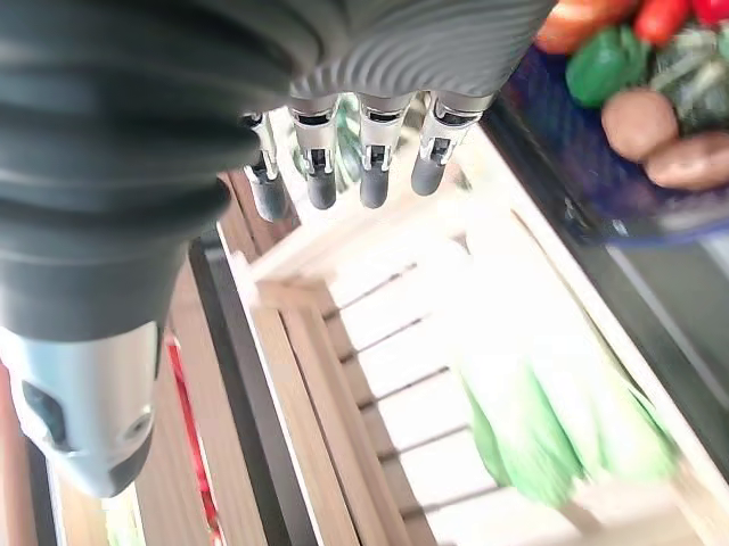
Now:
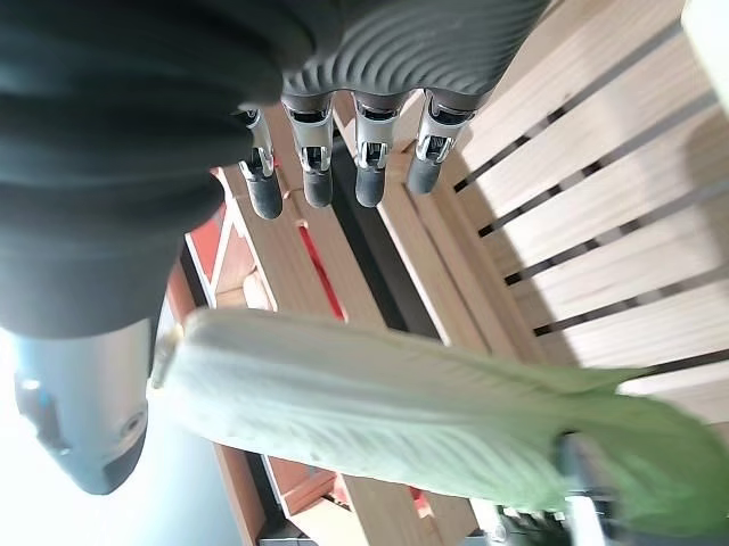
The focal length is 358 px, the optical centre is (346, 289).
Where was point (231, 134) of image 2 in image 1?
on the gripper
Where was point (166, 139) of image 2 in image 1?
on the gripper
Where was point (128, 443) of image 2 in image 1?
on the gripper
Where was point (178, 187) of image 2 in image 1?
on the gripper
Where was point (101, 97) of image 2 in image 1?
on the gripper
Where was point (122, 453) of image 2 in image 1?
on the gripper
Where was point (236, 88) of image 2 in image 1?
on the gripper
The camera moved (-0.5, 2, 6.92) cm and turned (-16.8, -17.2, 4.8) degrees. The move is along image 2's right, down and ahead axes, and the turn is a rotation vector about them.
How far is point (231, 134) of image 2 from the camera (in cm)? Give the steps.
In image 1: it moves with the camera, so can't triangulate
Estimated depth: about 5.9 cm
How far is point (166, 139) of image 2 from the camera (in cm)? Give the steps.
In image 1: it moves with the camera, so can't triangulate
Estimated depth: about 5.1 cm
